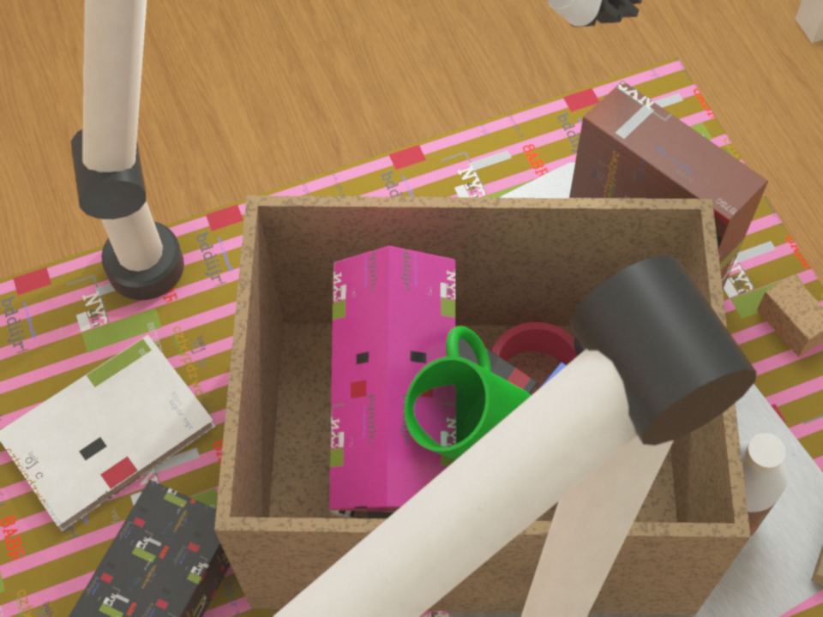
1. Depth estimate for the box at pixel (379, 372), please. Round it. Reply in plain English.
The depth is 99 centimeters.
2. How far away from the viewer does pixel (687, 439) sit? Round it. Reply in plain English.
113 centimeters from the camera.
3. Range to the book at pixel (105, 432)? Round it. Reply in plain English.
About 121 centimeters.
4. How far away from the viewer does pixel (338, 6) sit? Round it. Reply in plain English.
Pixel (338, 6) sits about 230 centimeters away.
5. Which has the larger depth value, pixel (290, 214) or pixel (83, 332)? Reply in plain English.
Pixel (83, 332) sits farther back.
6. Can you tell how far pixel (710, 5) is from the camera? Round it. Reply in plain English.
229 centimeters.
